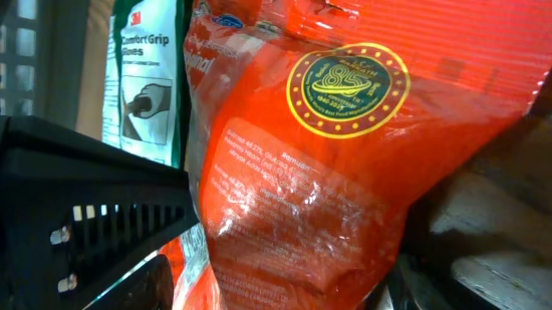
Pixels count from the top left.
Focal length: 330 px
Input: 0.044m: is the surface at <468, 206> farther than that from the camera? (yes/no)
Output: yes
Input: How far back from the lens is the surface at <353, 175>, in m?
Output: About 0.073m.
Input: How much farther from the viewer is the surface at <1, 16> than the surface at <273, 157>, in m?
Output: 0.209m behind.
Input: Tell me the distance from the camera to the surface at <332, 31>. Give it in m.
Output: The surface at <332, 31> sits about 0.087m away.
